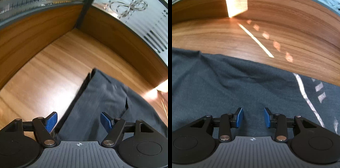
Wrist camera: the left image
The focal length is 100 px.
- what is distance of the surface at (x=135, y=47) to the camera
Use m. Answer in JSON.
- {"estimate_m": 0.368}
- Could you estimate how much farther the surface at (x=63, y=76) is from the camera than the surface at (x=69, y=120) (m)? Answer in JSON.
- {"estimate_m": 0.055}
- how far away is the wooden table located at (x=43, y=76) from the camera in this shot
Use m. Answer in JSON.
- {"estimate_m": 0.201}
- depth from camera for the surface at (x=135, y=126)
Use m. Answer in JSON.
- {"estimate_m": 0.075}
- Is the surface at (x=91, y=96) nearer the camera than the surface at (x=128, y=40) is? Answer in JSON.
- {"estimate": true}
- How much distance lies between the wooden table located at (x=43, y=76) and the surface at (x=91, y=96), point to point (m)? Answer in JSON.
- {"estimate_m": 0.114}
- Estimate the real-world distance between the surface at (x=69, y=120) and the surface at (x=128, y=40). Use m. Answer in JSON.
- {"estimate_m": 0.380}
